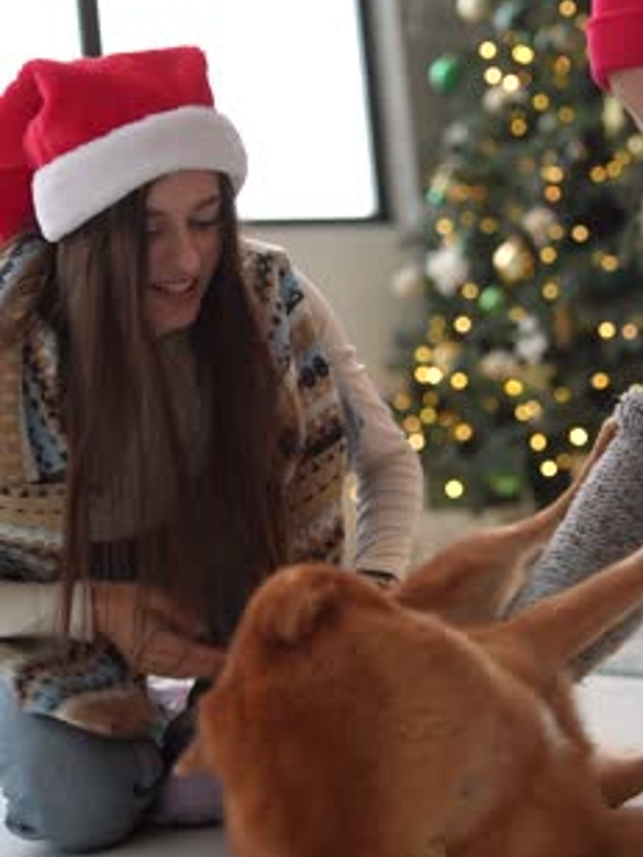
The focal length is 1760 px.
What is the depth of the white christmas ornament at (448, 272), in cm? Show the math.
Endpoints: (447, 242), (447, 296)
Real size ≈ 13.4 cm
Apparent size = 296 − 242 = 54 px
Distance = focal length × real size ÷ apparent size = 1760 × 13.4 ÷ 54 = 436.7 cm
